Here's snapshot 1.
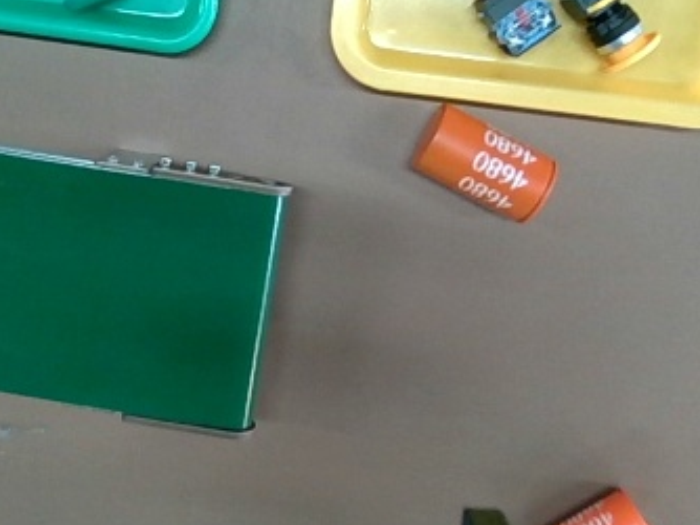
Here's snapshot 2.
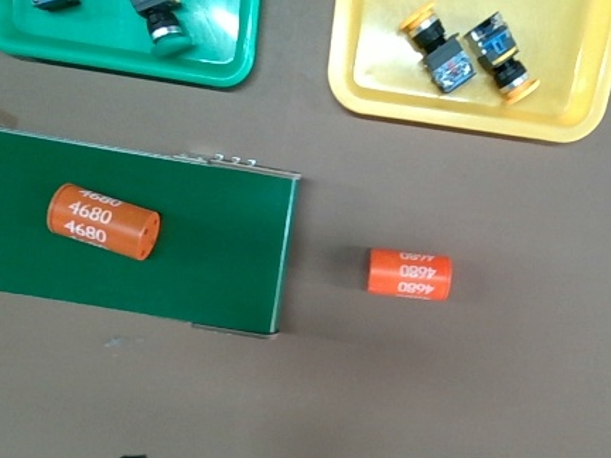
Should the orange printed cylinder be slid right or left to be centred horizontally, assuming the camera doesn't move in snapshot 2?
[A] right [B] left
[A]

